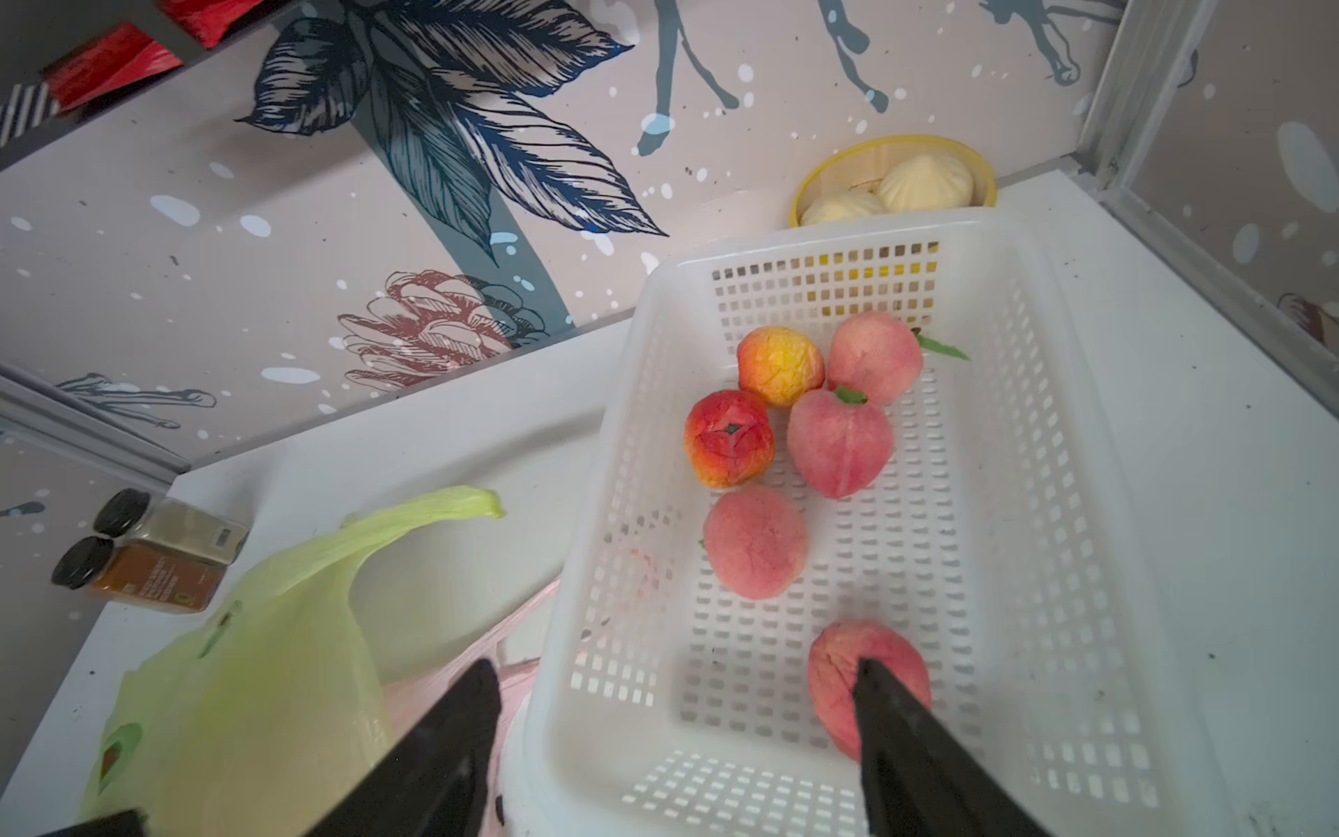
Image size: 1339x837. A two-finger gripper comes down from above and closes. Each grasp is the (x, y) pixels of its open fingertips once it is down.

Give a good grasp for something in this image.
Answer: [[697, 574], [820, 517]]

